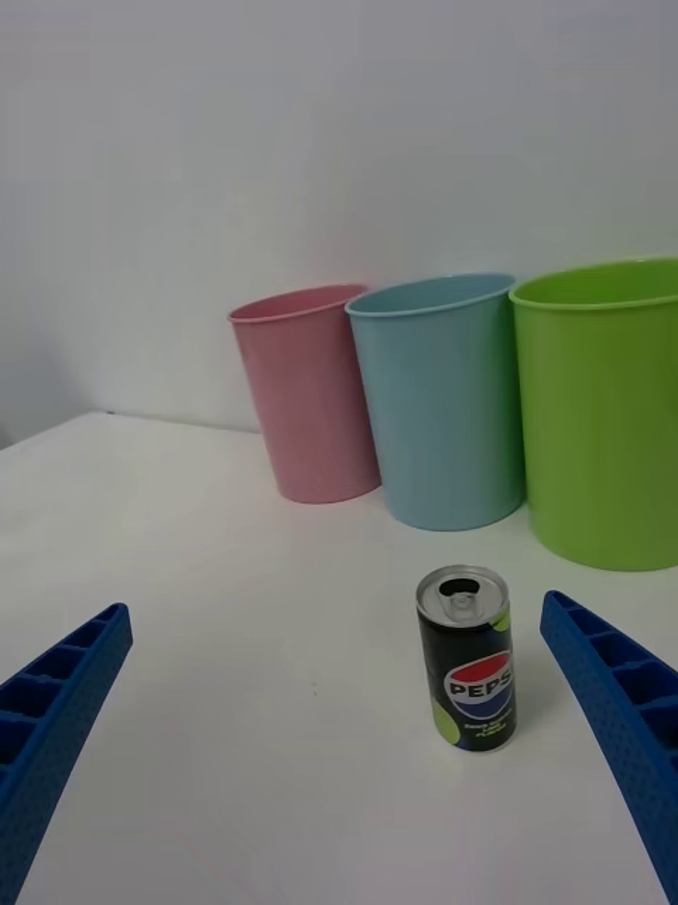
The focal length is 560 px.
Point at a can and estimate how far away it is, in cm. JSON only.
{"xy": [468, 658], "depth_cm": 30.1}
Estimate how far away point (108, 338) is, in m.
1.03
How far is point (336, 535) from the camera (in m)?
0.58
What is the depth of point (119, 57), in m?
0.72
